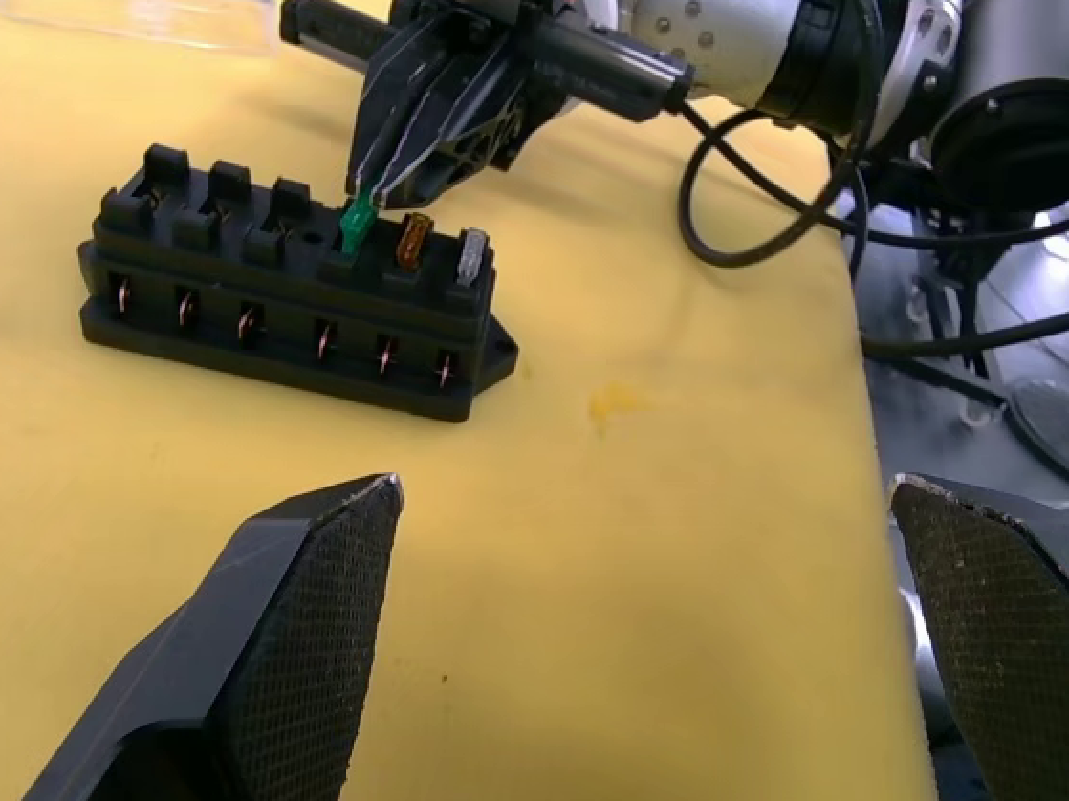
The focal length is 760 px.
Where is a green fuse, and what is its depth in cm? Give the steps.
Pixel: (356, 220)
Edge pixels: (342, 247), (368, 200)
Apparent size = sqrt((368 - 342)**2 + (247 - 200)**2) = 54 px
Actual size ~ 1.3 cm
Distance from the camera = focal length * actual size / apparent size = 760 * 1.3 / 54 = 18.3 cm
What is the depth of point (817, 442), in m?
0.240
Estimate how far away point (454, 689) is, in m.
0.148
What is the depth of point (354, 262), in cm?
18.0
